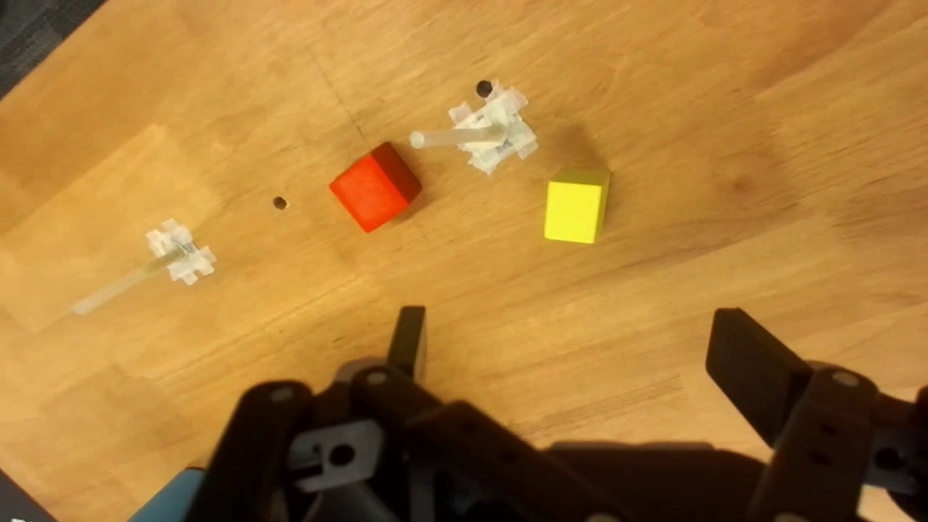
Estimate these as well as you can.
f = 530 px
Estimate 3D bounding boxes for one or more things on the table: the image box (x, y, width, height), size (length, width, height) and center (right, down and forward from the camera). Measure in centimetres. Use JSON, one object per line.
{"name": "yellow cube", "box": [544, 170, 66, 74], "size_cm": [3.6, 3.1, 3.2], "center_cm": [6.3, -3.4, 30.1]}
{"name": "red cube", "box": [330, 143, 91, 90], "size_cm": [4.0, 3.7, 2.9], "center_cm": [-5.0, -4.7, 32.4]}

